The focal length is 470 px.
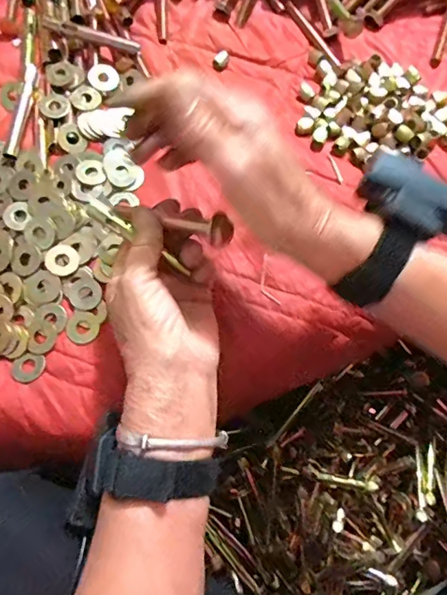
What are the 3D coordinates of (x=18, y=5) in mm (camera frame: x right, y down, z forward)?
(-190, -272, 440)

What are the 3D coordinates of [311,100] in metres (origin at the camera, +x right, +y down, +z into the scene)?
(0.078, -0.175, 0.419)

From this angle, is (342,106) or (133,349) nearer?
(133,349)

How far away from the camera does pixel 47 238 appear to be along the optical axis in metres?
0.367

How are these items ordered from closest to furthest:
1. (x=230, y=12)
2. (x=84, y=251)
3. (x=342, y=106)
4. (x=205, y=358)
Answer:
(x=205, y=358), (x=84, y=251), (x=342, y=106), (x=230, y=12)

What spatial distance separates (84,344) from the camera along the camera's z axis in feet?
1.149

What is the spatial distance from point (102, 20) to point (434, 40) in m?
0.308

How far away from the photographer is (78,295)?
0.360 meters

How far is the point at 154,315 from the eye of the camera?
28.2cm

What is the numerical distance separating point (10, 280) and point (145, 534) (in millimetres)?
213

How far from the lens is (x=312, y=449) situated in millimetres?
507

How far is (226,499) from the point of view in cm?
50.4

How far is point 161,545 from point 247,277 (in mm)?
195

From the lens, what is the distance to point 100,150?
1.305 feet

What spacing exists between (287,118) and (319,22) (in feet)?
0.377

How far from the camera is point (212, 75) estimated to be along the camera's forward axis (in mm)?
421

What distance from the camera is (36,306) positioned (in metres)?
0.358

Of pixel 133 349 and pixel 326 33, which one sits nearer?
pixel 133 349

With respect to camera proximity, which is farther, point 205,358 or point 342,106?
point 342,106

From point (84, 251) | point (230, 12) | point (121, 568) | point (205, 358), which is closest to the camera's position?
point (121, 568)

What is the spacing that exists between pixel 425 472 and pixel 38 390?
44.3cm

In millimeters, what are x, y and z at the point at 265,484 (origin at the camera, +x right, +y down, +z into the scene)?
(45, 199, 502)

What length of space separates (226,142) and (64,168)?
7.78 inches
